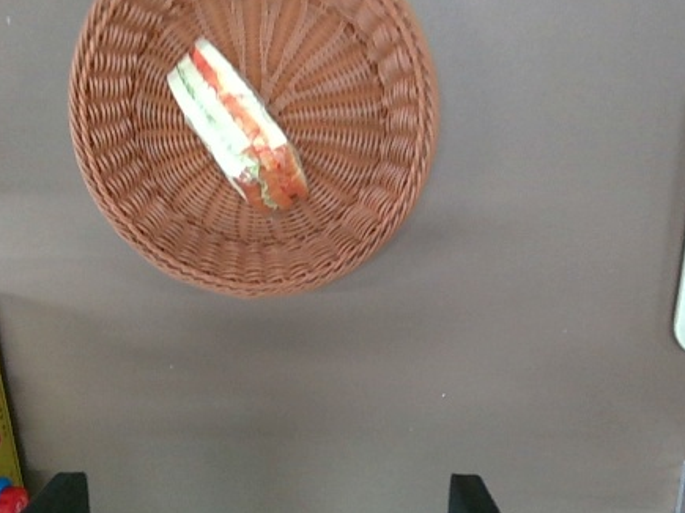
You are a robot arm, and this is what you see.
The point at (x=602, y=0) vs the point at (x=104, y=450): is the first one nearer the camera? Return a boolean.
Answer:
true
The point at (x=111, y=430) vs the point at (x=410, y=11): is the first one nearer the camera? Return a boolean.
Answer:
false
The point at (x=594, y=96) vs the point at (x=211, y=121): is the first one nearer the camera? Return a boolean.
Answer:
false
